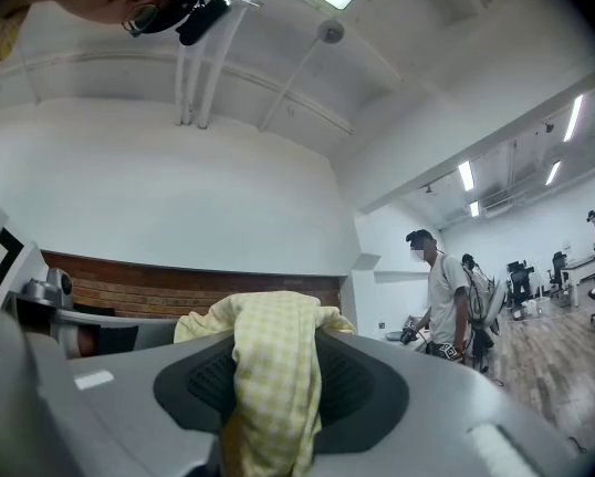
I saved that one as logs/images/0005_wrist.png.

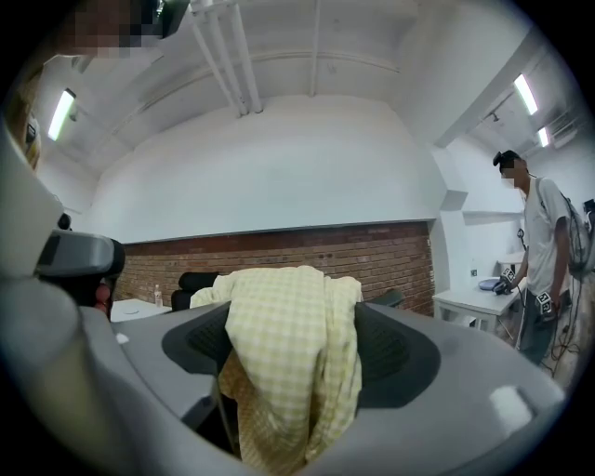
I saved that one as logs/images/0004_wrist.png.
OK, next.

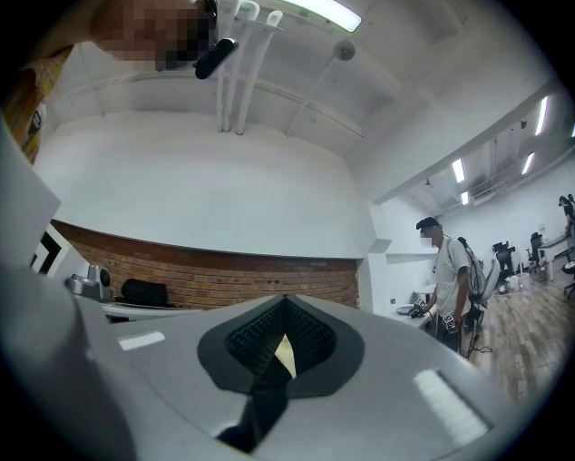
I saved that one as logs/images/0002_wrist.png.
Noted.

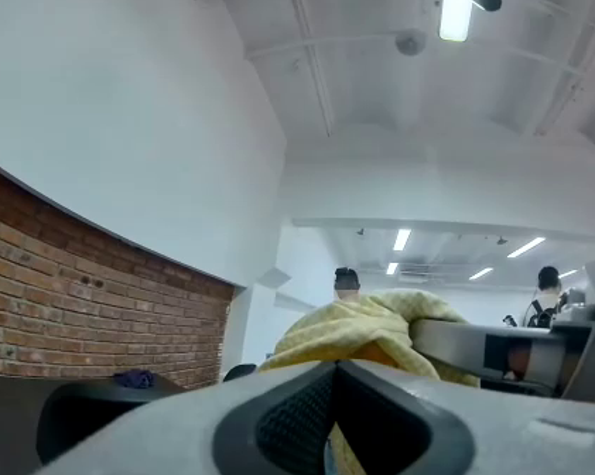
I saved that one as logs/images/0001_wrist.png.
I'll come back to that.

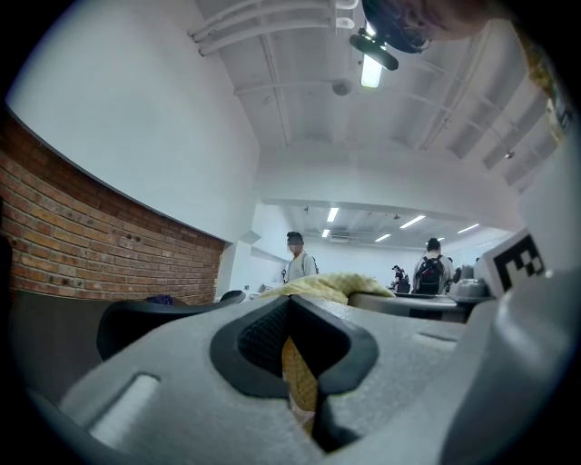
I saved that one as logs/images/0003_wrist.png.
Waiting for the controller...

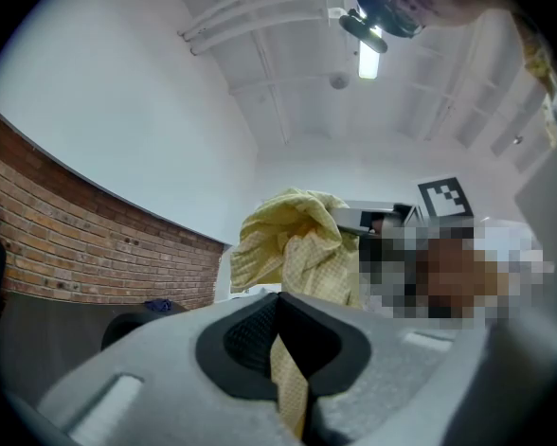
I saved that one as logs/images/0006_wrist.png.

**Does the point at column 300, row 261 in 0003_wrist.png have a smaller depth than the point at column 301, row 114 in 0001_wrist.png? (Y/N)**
Y

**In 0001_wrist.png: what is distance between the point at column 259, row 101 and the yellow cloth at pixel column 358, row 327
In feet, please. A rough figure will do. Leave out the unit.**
7

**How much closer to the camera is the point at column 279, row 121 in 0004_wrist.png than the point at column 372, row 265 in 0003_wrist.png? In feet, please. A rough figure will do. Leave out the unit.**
12

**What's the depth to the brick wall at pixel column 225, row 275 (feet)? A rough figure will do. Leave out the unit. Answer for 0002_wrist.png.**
3

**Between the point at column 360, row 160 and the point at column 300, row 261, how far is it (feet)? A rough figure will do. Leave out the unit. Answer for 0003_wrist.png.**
6

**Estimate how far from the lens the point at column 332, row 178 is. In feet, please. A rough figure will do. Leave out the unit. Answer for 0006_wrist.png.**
6

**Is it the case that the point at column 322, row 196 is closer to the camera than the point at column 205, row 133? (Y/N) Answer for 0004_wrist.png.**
Y

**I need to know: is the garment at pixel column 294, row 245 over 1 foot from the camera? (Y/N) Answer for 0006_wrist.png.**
N

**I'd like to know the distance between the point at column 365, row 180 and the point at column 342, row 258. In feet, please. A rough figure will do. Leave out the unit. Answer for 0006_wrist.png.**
6

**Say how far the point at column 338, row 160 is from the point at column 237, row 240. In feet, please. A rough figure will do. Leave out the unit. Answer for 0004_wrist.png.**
4

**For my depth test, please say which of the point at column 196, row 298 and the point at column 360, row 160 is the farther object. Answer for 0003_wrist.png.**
point at column 360, row 160

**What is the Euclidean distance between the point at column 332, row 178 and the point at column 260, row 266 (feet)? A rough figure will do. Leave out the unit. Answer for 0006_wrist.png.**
6

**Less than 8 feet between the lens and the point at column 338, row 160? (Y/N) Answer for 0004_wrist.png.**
Y

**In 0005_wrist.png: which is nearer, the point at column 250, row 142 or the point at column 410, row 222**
point at column 250, row 142

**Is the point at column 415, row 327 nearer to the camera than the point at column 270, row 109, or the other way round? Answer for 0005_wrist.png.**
point at column 415, row 327

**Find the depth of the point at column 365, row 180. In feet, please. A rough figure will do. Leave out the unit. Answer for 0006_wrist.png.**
6

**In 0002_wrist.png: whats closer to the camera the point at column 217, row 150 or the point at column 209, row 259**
point at column 209, row 259

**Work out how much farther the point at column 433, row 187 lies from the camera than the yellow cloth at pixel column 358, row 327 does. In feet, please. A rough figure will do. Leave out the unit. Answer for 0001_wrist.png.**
5

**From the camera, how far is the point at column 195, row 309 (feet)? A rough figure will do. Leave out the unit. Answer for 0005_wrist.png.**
3

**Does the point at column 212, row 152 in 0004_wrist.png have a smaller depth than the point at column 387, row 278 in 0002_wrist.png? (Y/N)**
Y

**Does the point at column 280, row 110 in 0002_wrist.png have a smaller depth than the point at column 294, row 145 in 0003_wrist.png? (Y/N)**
Y

